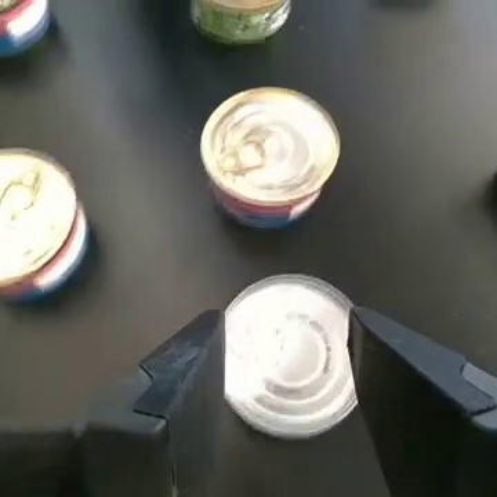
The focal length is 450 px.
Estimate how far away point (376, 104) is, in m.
0.359
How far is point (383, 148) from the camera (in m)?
0.342
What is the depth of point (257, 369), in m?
0.238
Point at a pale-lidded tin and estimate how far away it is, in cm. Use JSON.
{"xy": [287, 362], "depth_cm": 24.0}
